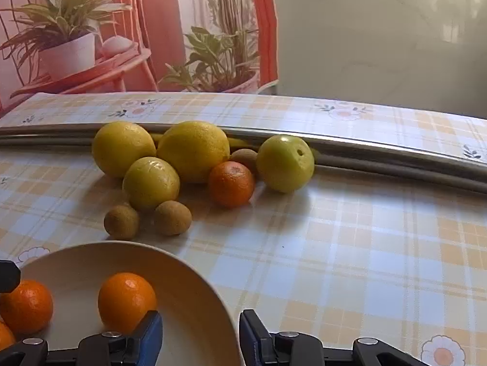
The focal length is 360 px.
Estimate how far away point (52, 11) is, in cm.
64.2
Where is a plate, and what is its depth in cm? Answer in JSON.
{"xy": [199, 357], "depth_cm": 19.5}
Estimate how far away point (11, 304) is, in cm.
20.5
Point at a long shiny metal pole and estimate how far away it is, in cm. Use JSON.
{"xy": [379, 158], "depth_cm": 27.8}
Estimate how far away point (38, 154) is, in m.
0.424
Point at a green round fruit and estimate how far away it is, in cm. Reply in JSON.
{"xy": [285, 158], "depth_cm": 26.9}
